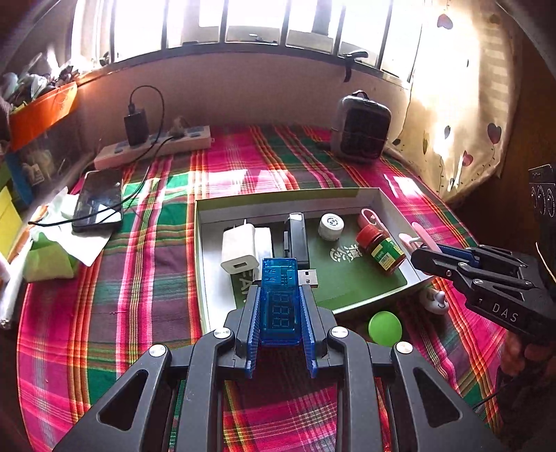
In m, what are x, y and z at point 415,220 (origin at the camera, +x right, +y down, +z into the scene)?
(0.226, -0.025, 0.298)

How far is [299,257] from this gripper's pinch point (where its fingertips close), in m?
0.062

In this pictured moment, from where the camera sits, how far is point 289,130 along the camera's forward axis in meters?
0.489

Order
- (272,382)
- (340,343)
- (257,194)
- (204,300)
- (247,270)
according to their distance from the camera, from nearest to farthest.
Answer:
(340,343)
(272,382)
(204,300)
(247,270)
(257,194)

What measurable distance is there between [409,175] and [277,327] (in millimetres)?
485

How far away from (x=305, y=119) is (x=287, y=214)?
38.2 cm

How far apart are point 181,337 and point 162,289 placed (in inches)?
2.02

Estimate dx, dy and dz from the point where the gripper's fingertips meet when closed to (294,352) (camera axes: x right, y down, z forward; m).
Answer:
(0.014, 0.059, 0.025)

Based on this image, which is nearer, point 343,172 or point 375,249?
point 375,249

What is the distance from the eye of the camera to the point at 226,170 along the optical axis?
32.2cm

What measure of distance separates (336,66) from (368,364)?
59.8cm

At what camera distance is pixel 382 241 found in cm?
20.7

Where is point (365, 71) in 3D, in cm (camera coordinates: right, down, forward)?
(23.9, -44.6, 41.6)

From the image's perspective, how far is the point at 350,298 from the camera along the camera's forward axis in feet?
0.633

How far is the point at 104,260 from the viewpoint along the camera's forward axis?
18.5cm

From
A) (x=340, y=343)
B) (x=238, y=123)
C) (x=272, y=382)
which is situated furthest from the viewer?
(x=238, y=123)

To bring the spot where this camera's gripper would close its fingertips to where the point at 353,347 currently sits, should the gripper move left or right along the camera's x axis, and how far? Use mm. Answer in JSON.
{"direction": "right", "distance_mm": 28}

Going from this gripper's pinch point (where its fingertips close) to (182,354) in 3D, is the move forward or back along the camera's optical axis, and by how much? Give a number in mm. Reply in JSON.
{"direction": "back", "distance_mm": 64}

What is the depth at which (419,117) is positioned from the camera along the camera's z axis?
18.24 inches

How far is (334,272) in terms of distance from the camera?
0.213 metres

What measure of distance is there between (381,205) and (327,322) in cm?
23.9

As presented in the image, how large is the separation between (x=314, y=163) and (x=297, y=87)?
9.57 inches

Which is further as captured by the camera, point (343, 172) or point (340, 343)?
point (343, 172)

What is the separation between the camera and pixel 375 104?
0.324 m

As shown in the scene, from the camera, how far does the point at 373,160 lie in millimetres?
397

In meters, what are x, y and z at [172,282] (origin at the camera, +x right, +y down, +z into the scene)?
(-0.100, 0.044, 0.183)

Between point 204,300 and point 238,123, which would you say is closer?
point 204,300
